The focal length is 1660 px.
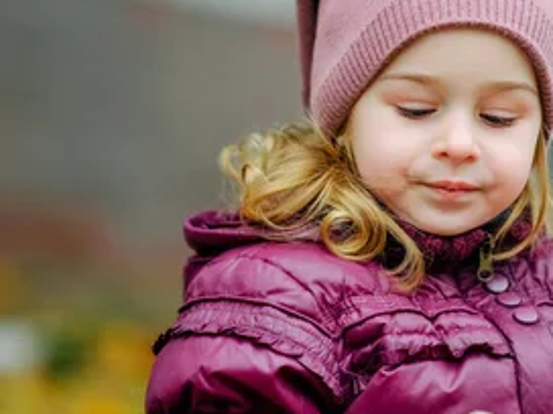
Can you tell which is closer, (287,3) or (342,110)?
(342,110)

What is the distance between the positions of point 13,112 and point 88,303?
131 cm

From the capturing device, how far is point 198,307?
212cm

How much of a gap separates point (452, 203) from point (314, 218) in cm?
19

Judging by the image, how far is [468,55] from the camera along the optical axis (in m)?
2.13

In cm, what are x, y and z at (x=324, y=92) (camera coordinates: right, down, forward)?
(7, -16, 229)

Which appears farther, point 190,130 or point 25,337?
point 190,130

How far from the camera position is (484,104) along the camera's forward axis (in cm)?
217

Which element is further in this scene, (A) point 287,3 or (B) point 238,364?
(A) point 287,3

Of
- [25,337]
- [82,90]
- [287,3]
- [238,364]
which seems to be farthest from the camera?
[287,3]

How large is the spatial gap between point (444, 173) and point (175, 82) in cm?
737

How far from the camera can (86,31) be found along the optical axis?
879 cm

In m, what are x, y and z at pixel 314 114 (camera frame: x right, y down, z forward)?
(0.05, -0.13, 2.36)

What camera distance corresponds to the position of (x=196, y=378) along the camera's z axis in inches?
80.0

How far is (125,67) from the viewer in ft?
29.8

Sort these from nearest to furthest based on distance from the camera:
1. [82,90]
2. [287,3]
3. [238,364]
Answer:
[238,364] → [82,90] → [287,3]

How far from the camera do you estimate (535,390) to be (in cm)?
214

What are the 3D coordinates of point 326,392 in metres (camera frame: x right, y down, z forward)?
(0.06, 0.23, 2.06)

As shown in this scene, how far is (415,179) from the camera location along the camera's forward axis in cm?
219

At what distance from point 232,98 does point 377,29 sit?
776 centimetres

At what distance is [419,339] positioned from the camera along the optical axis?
2110 mm

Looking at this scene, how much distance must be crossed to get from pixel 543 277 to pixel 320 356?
0.44 m

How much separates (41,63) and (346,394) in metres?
6.64
